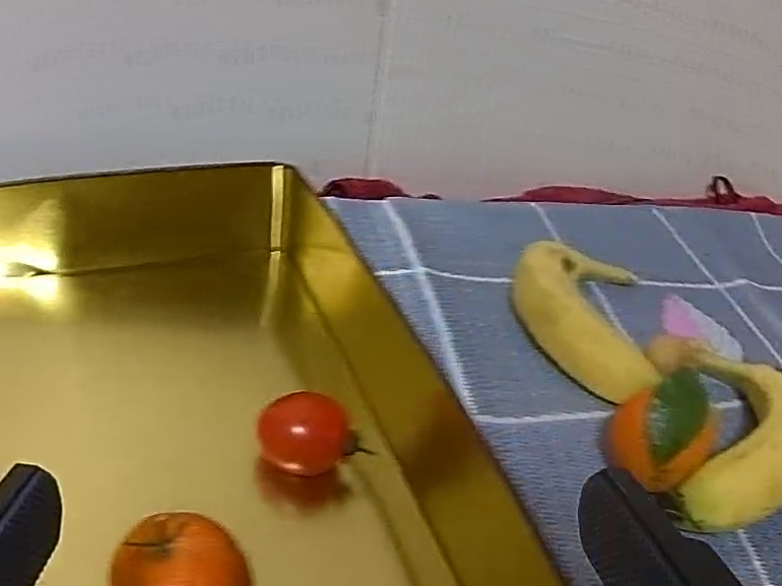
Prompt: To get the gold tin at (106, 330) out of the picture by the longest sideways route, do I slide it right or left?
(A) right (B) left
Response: A

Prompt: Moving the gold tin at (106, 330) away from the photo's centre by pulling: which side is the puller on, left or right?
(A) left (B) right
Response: A

